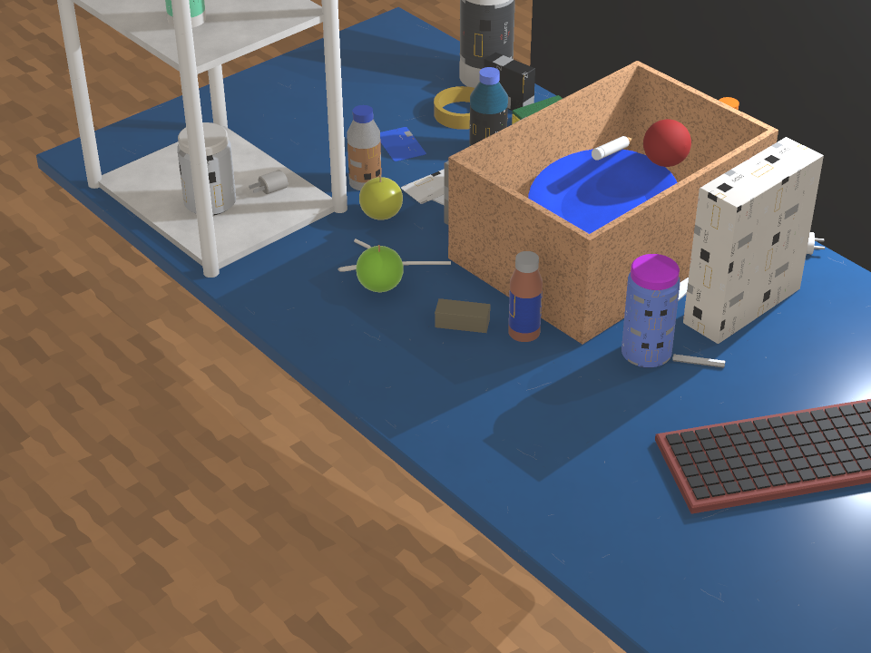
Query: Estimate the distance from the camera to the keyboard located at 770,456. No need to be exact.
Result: 6 feet.
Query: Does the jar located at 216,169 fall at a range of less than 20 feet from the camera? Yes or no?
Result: Yes.
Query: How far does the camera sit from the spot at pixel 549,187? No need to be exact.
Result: 7 feet.
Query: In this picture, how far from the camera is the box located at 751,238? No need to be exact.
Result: 7 feet.
